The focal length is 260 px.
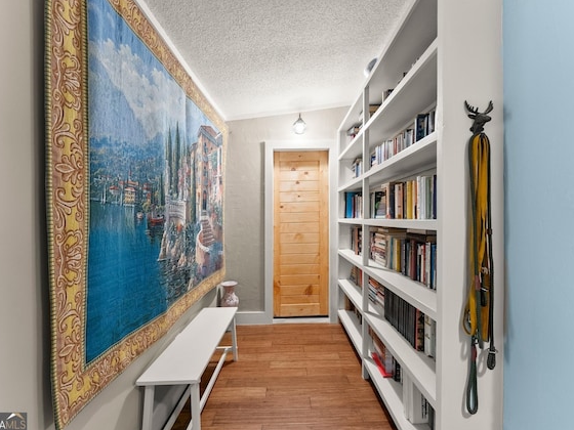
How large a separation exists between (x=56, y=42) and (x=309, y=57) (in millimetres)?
1655

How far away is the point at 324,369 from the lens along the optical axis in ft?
6.86

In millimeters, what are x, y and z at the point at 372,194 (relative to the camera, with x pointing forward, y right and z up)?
(2225, 728, 179)

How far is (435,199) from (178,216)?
1.46m

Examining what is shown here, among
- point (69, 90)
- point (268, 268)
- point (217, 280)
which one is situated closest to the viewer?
point (69, 90)

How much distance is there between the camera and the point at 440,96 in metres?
0.96

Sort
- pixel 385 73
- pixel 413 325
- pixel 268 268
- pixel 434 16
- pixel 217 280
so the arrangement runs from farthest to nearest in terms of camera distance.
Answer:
pixel 268 268
pixel 217 280
pixel 385 73
pixel 413 325
pixel 434 16

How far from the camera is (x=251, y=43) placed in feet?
5.88

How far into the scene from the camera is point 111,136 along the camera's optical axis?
3.34 ft

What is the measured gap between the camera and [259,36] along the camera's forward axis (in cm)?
173

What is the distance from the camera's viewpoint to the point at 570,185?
0.74 metres

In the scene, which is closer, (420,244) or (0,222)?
(0,222)

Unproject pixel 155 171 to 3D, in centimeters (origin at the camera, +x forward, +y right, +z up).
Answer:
(135, -68, 22)

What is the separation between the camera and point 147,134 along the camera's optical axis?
4.19 ft

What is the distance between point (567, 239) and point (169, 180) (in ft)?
5.55

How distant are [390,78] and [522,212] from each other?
1270 millimetres

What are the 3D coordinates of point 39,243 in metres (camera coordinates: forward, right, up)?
(0.79, -0.74, -0.08)

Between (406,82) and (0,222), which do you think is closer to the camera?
(0,222)

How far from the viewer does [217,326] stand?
184cm

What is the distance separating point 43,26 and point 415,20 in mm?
1433

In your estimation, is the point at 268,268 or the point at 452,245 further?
the point at 268,268

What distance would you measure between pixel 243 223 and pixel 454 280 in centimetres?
235

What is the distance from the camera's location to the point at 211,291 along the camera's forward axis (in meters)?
2.57
